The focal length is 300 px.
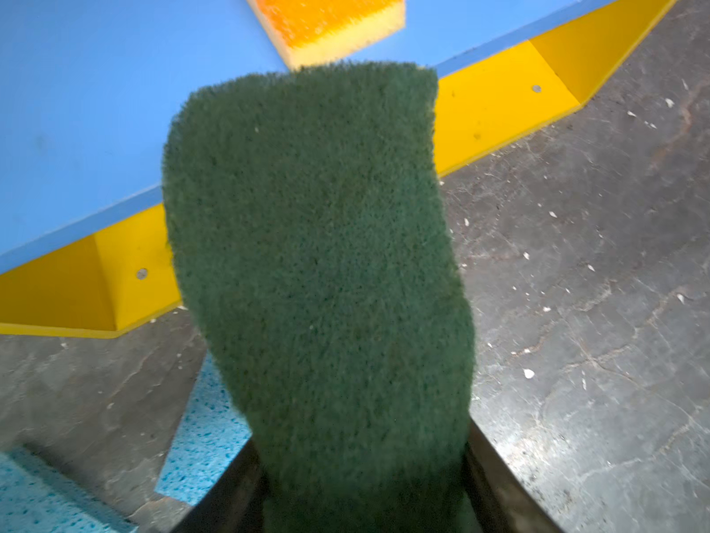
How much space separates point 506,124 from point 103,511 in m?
0.465

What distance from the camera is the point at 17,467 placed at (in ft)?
0.781

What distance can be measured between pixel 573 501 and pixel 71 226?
1.184ft

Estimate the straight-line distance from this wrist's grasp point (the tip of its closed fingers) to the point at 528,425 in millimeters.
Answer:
211

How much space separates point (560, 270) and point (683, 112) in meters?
0.232

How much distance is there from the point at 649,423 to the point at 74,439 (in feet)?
1.525

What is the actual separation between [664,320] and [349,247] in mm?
339

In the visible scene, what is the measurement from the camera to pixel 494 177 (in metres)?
0.294

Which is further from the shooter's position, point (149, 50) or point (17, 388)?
point (17, 388)

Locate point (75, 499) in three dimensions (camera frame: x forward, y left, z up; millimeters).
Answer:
(236, 207, -161)

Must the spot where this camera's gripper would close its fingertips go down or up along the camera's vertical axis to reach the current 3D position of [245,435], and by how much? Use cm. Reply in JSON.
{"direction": "down", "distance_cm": 7.2}

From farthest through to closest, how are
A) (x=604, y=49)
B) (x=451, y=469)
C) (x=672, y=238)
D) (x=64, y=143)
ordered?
(x=672, y=238) → (x=604, y=49) → (x=64, y=143) → (x=451, y=469)

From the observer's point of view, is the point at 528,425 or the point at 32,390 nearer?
the point at 528,425

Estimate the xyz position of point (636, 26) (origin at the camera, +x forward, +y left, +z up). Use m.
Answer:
(0.221, -0.225, 0.179)

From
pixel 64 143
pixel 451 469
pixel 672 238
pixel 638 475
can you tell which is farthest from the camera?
pixel 672 238

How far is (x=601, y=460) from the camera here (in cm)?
23.2

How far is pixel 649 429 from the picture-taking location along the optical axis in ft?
0.772

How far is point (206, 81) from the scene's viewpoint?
0.517 feet

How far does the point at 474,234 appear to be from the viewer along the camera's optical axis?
281 millimetres

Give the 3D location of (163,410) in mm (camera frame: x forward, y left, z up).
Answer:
(257, 158, -110)

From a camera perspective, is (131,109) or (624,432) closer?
(131,109)

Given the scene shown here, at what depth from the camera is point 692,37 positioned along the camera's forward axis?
324mm

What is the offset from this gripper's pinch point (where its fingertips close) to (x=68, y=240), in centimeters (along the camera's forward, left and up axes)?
(5.2, 14.3, 5.9)

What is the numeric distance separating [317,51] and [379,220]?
0.129 metres

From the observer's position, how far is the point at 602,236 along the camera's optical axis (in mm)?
274

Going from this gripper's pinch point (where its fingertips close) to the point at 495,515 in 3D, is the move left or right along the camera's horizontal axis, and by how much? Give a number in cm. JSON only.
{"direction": "right", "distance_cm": 2.3}

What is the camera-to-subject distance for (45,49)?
165 millimetres
